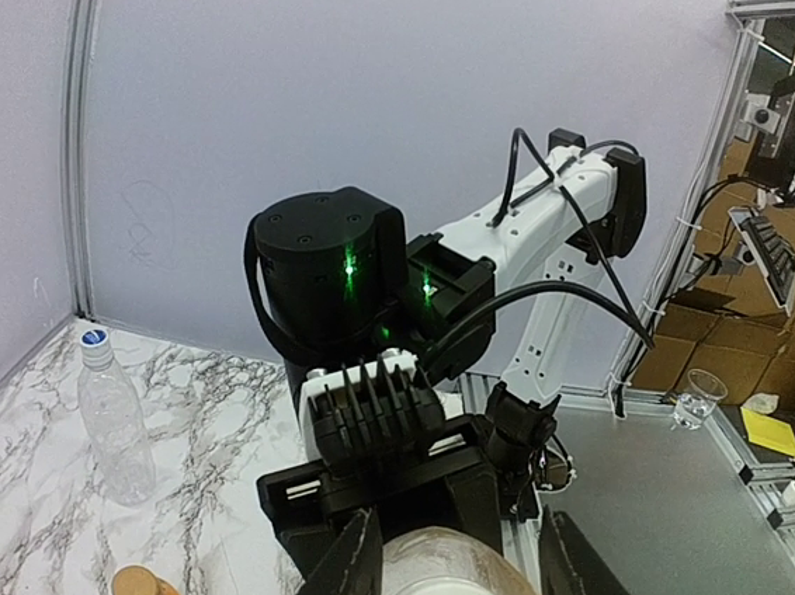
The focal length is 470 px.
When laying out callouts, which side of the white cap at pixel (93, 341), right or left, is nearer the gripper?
right
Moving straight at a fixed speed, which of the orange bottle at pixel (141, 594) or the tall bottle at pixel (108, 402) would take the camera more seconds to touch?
the tall bottle
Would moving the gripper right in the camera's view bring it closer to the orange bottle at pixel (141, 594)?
no
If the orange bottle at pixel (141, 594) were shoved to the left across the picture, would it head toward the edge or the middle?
the edge
